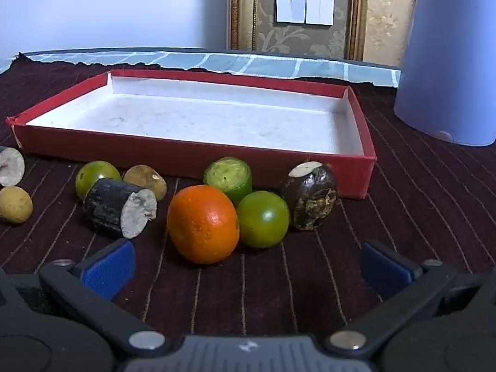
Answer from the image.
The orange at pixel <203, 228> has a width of 4.0cm.
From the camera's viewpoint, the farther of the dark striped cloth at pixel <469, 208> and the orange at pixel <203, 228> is the dark striped cloth.
